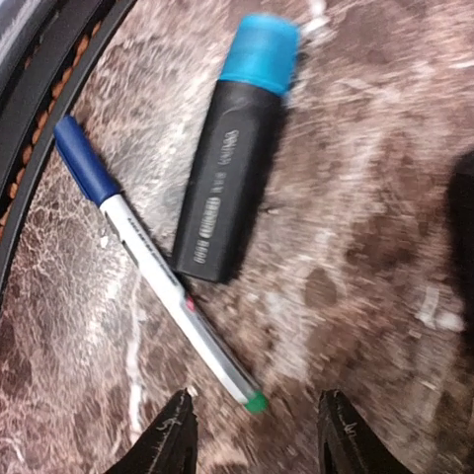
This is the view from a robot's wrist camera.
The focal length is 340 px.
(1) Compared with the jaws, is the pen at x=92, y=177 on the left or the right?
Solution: left
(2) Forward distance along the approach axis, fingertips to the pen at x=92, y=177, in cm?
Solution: 5.4
